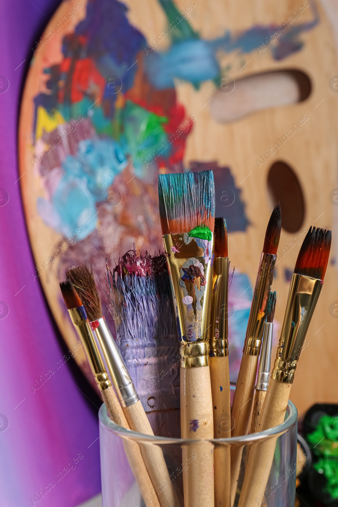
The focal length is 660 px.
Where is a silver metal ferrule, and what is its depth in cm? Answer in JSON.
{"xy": [115, 364], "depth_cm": 21.8}
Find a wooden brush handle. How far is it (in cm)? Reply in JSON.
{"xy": [241, 411], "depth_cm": 23.1}
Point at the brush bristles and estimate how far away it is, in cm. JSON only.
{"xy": [186, 201], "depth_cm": 23.0}
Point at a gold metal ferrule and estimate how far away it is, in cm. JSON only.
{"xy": [191, 293], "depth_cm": 22.7}
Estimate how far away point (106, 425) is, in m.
0.213
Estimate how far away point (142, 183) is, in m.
0.309
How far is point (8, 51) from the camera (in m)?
0.280
